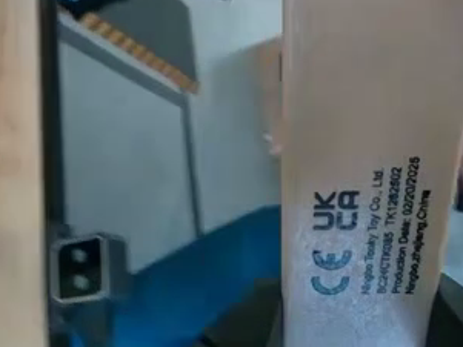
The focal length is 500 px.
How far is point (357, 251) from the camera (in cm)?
8.6
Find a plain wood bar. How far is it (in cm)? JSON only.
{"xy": [373, 165], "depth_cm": 7.9}
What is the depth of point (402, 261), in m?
0.087
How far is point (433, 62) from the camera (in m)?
0.071
